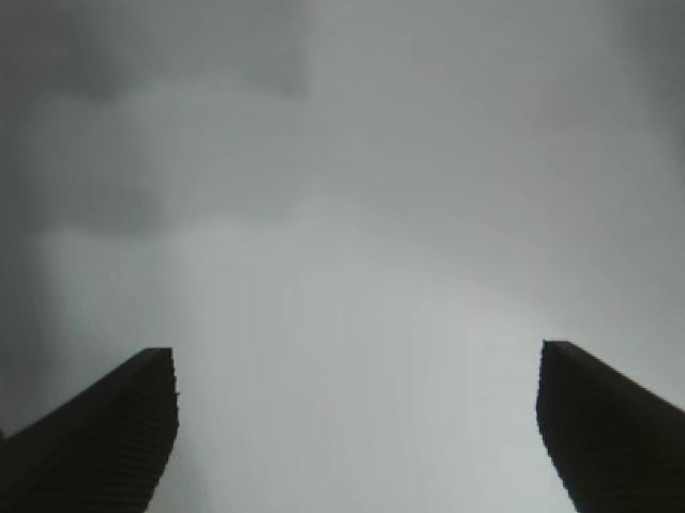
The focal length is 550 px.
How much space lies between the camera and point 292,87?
308 mm

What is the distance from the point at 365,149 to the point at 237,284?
0.11 m

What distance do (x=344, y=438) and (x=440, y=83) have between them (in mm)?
216

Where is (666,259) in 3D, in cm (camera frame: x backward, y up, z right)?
(-32.8, -0.9, 18.9)

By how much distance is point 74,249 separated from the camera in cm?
31.6

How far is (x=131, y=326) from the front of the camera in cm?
32.1

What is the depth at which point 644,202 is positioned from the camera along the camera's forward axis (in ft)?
1.05

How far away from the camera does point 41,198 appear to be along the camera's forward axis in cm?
31.3

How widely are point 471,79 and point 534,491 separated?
249 millimetres

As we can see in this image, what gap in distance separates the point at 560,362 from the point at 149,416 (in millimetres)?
81

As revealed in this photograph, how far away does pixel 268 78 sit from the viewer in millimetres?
308

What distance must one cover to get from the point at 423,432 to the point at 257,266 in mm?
141

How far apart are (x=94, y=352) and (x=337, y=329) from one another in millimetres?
142

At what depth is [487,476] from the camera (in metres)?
0.33

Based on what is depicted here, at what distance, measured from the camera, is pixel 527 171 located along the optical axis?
1.036ft

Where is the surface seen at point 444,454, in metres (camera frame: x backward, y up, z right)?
(-0.333, -0.127, 0.059)

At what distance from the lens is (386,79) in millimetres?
309

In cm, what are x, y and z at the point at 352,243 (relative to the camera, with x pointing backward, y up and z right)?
(-31.8, 0.1, 0.4)
